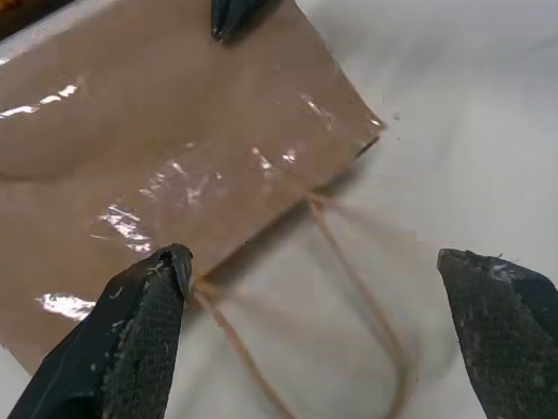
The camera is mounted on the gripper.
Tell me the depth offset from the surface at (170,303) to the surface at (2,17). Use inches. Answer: 13.4 inches behind.
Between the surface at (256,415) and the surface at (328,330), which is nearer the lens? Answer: The surface at (256,415), I think.
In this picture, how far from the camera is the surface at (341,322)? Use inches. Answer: 7.6 inches.
